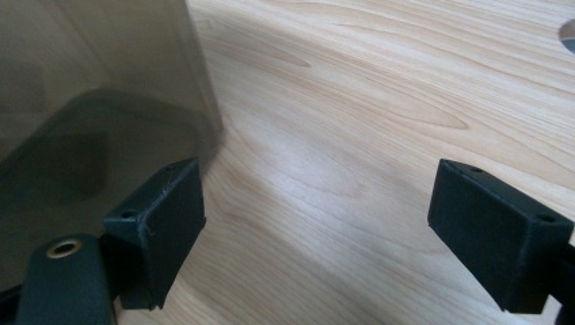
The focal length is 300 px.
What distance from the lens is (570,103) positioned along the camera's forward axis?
0.151 m

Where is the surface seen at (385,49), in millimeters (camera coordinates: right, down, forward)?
(64, -73, 190)

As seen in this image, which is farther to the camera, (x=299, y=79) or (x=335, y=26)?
(x=335, y=26)

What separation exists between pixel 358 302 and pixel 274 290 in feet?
0.109

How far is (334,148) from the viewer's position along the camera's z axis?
0.504 ft

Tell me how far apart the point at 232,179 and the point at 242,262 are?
0.043 m

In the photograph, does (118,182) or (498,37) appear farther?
(498,37)

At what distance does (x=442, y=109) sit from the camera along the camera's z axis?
159 millimetres

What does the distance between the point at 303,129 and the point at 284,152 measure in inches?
0.70

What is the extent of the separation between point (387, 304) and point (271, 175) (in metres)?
0.076

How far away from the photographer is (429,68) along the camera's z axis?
177 mm

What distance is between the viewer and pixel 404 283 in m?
0.115

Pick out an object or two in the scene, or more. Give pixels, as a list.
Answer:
- box wall [102,81]

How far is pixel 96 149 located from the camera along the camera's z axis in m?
0.170

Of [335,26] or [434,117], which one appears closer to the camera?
[434,117]

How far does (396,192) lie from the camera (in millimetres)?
136

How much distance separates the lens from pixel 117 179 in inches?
6.30

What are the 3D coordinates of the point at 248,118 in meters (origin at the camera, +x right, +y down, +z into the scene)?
(-0.022, -0.025, 0.172)
